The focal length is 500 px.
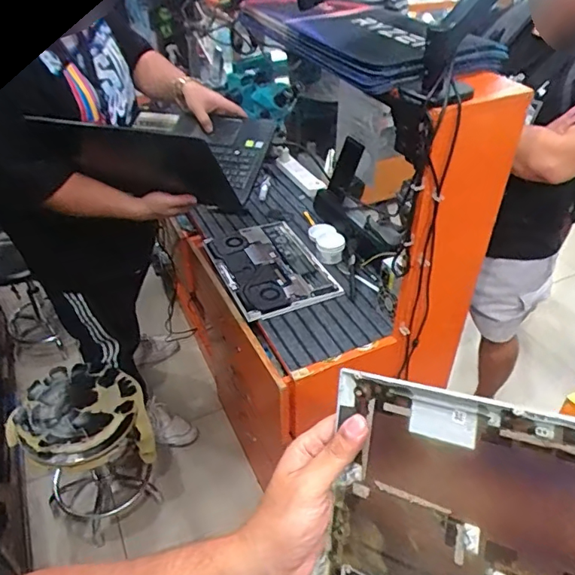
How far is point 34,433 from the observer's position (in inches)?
52.79

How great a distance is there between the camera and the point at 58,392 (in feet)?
4.751

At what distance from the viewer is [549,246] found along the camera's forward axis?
135.5 cm

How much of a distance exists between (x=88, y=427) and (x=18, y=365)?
1.000 m

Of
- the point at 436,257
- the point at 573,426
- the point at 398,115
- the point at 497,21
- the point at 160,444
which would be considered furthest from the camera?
the point at 160,444

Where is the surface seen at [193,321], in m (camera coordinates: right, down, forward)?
(-0.394, 0.144, 2.104)

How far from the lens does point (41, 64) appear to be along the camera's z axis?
1.054 m

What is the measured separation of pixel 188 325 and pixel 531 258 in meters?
1.350

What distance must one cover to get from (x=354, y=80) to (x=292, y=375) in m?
0.595

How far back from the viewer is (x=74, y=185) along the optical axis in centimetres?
101.9

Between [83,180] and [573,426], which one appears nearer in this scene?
[573,426]

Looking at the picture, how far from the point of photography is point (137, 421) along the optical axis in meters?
1.408

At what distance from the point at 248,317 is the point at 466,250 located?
516 millimetres

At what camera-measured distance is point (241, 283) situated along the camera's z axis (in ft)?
4.334

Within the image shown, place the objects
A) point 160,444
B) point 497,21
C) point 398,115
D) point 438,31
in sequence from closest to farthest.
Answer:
1. point 438,31
2. point 398,115
3. point 497,21
4. point 160,444

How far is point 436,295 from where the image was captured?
1085 mm

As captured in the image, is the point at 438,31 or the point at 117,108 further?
the point at 117,108

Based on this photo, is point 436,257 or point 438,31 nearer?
point 438,31

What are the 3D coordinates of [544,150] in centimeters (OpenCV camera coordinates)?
(54.7, -29.2, 106.5)

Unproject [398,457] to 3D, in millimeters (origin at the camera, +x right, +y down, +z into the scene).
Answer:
(78, 120, 351)

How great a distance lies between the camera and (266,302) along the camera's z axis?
48.63 inches

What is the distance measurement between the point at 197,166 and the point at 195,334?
3.792ft

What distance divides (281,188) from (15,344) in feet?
4.473
